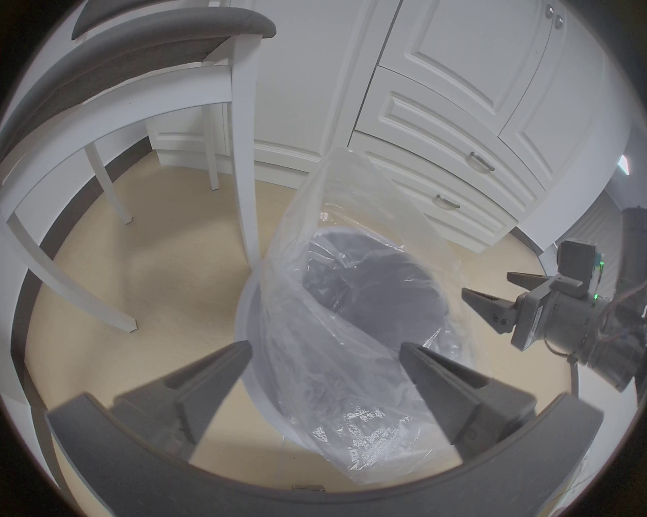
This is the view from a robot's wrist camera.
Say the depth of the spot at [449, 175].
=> 0.450 metres
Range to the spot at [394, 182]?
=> 0.524 metres
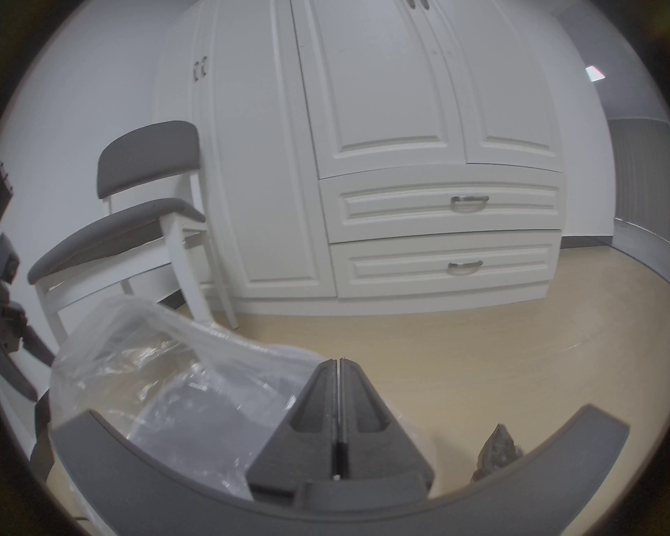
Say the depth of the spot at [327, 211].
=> 0.491 metres
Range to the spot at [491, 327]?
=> 0.415 metres
